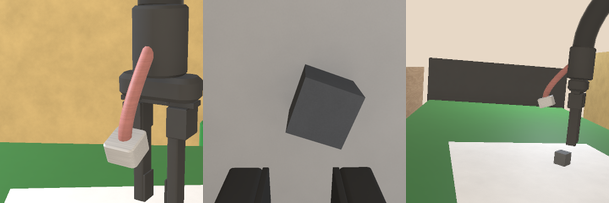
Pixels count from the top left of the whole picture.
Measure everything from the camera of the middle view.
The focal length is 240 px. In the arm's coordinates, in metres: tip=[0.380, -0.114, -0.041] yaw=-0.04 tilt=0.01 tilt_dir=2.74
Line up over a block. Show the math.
Block: pixel (324, 107)
Where the gripper would land: (302, 126)
Error right in the picture ≈ 0.010 m
Error up in the picture ≈ 0.024 m
Picture right, in the arm's axes = (cos(yaw), sin(yaw)) = (cos(-0.04), sin(-0.04)) = (0.999, -0.040)
Picture up, in the arm's axes = (-sin(yaw), cos(yaw)) = (0.040, 0.999)
Move = error right * picture right + error up * picture up = 0.010 * (0.999, -0.040) + 0.024 * (0.040, 0.999) = (0.011, 0.024) m
Goal = tip + move = (0.380, -0.114) + (0.011, 0.024) = (0.391, -0.090) m
Distance to move = sqrt(0.011^2 + 0.024^2) = 0.026 m
Lined up already (within 0.02 m)? 0.026 >= 0.02, so no
